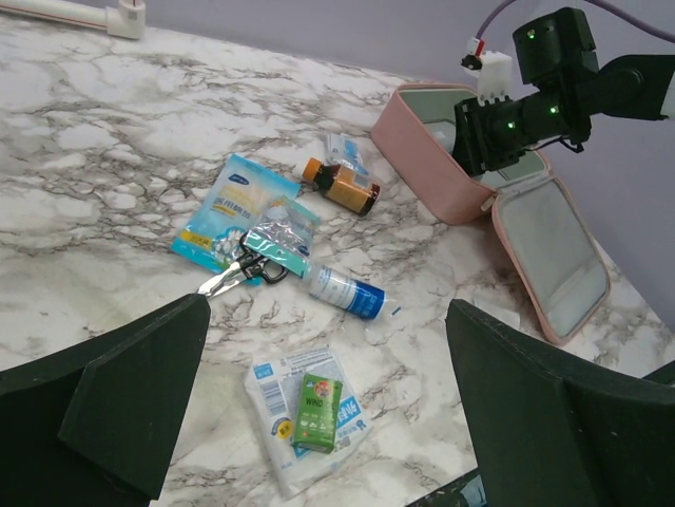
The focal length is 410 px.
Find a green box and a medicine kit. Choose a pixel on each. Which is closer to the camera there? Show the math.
Green box: pixel (320, 393), depth ~ 35.4 cm
Medicine kit: pixel (544, 237), depth ~ 58.1 cm
Compare the depths: 35.4 < 58.1
Answer: green box
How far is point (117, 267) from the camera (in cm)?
38.0
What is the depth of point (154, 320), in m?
0.11
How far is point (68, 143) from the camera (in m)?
0.44
